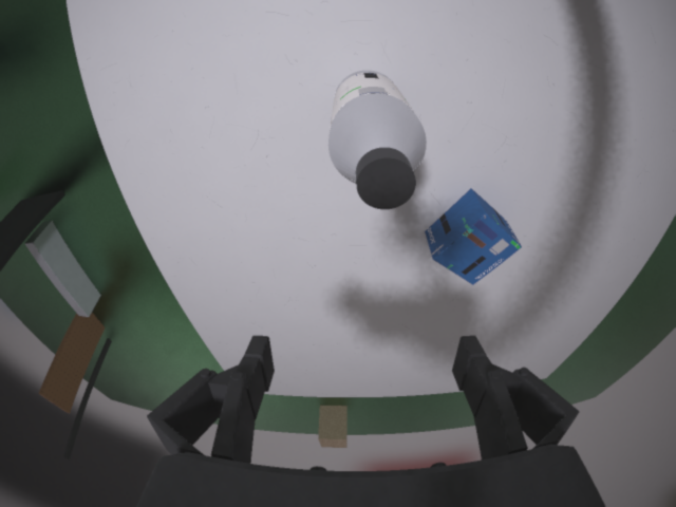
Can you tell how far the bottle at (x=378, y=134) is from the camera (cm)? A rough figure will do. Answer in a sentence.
The depth of the bottle at (x=378, y=134) is 16 centimeters.
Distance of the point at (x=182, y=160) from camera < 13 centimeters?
Nope
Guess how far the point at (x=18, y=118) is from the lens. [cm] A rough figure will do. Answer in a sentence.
Looking through the camera, the point at (x=18, y=118) is about 90 centimeters away.
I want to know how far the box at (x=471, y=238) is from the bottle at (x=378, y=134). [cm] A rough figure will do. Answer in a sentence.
Measured in 3D, the distance from the box at (x=471, y=238) to the bottle at (x=378, y=134) is 20 centimeters.
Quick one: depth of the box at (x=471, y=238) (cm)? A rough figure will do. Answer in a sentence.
The box at (x=471, y=238) has a depth from the camera of 31 centimeters.
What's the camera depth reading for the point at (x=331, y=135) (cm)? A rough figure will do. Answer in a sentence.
The image puts the point at (x=331, y=135) at a depth of 18 centimeters.
